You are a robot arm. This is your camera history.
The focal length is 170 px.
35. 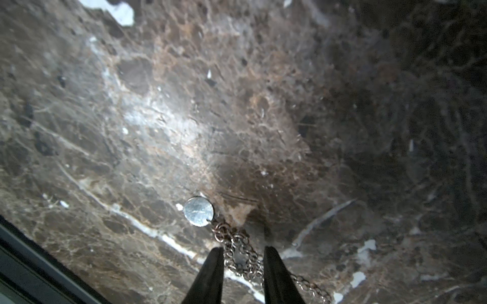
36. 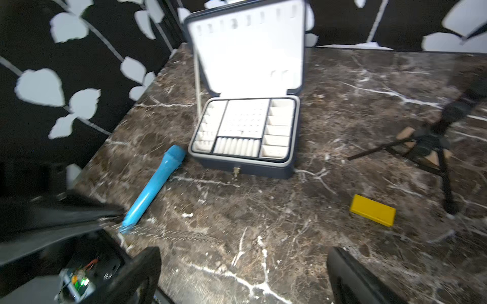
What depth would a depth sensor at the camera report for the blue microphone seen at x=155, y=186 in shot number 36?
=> 43.5 cm or so.
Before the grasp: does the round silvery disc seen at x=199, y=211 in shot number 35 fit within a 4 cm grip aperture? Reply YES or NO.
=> YES
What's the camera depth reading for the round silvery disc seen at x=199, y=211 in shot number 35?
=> I'd say 9.9 cm.
